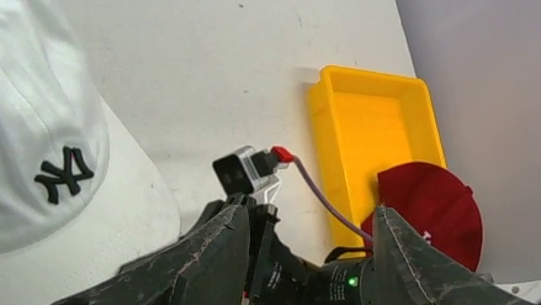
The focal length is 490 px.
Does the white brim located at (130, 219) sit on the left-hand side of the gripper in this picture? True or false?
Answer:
True
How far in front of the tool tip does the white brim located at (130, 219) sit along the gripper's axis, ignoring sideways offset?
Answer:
~11.5 centimetres
